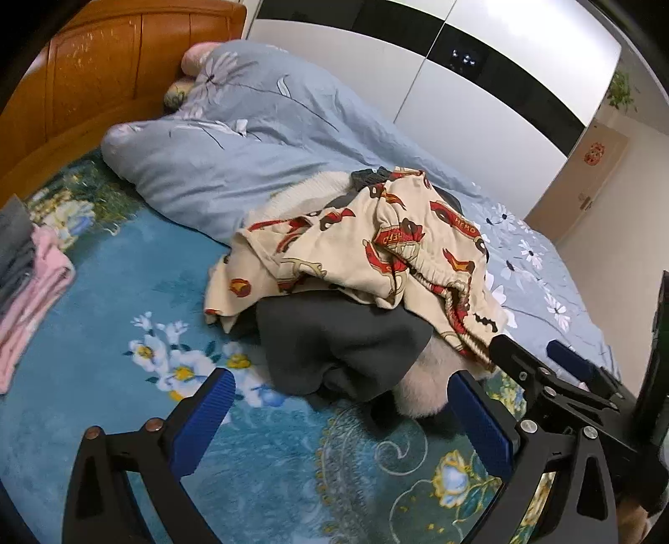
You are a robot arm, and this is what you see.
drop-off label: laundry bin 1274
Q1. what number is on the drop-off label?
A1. 1274

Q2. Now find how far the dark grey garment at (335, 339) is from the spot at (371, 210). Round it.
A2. My estimate is 15 cm.

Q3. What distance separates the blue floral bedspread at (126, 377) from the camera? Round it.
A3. About 23 cm from the camera.

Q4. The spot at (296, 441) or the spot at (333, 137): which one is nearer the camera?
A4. The closer one is the spot at (296, 441).

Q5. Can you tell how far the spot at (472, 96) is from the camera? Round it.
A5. Roughly 94 cm.

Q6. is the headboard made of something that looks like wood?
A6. yes, it looks like wood

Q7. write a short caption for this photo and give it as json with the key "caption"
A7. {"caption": "A heap of clothes on a bed with blue floral bedding, in front of robot grippers"}

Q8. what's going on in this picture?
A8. Two dark grippers with blue pads reach over a bed with blue floral bedding, where a pile of clothes sits in the middle with a cream printed garment on top.

